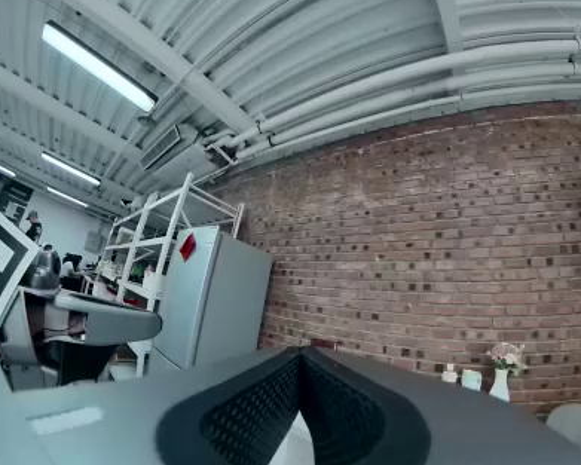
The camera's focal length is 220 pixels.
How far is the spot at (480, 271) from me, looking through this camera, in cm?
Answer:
89.5 cm
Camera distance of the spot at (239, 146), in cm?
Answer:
220.6 cm
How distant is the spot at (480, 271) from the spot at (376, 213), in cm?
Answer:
68.9 cm
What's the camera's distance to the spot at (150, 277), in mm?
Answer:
1595 mm
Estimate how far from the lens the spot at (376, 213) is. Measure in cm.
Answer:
136.2 cm
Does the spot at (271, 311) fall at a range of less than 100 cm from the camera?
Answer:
nope
